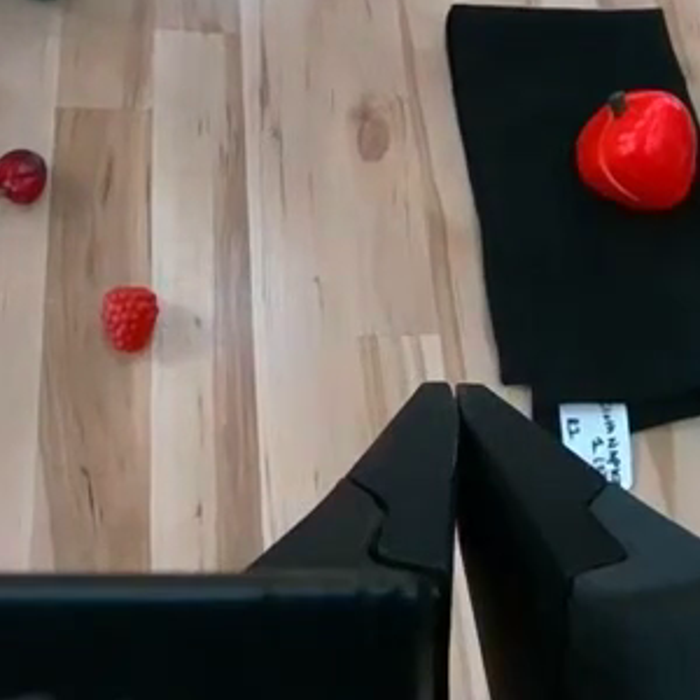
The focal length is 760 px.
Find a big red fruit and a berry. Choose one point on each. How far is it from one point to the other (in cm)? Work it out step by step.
Big red fruit: at (638, 136), depth: about 37.4 cm
Berry: at (129, 304), depth: about 31.2 cm
Gap in the image plane: about 24.4 cm
Depth gap = 37.4 - 31.2 = 6.2 cm
Total distance = sqrt(gap in the image plane^2 + depth gap^2) = sqrt(24.4^2 + 6.2^2) = 25.2 cm
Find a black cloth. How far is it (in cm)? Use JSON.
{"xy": [638, 309], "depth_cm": 37.9}
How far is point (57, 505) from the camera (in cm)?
29.5
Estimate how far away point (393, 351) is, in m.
0.35
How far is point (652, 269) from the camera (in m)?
0.39
